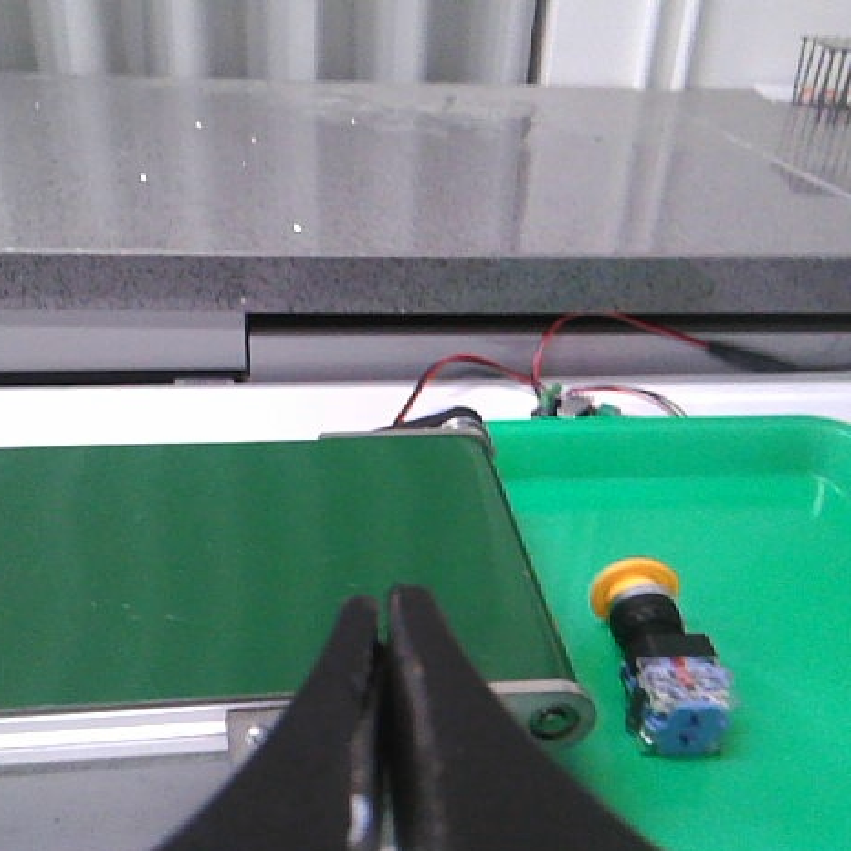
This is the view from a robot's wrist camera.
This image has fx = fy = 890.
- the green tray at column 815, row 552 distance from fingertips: 35.6 centimeters
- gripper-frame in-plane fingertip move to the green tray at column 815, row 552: right: 19.8 centimeters, down: 13.2 centimeters
